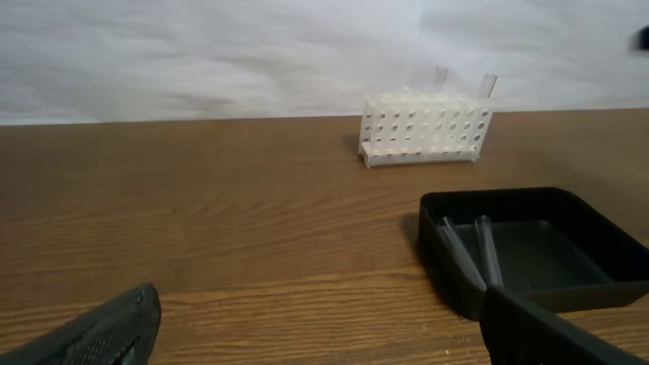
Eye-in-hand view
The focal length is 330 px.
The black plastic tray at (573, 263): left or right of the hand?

right

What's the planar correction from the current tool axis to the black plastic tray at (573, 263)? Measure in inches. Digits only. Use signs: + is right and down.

[10.0, 5.7]

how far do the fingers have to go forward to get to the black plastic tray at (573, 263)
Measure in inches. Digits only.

7.8

